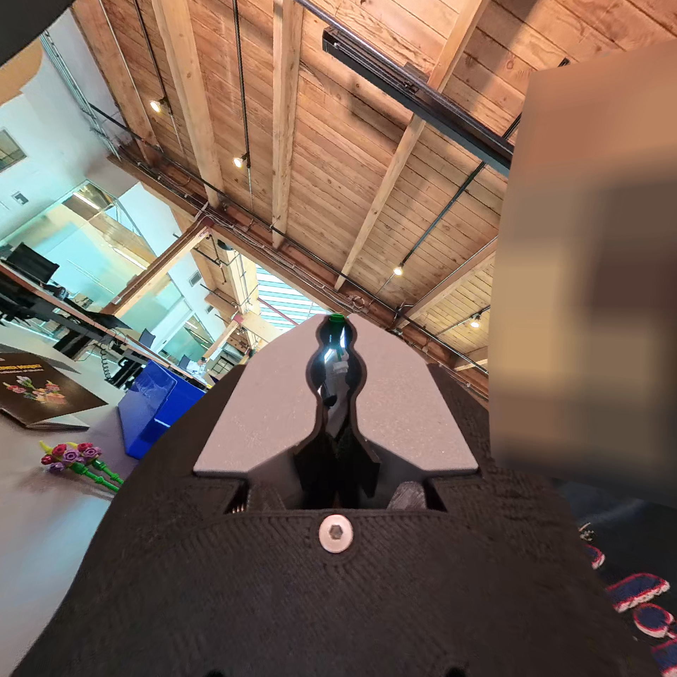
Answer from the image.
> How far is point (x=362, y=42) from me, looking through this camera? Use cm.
183.9
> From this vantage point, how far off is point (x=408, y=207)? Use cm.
313.5
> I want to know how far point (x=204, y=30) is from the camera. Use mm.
2794
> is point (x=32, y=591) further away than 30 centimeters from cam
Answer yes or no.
no
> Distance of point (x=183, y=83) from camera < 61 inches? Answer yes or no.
no
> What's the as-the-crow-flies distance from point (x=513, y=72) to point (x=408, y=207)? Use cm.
135.5
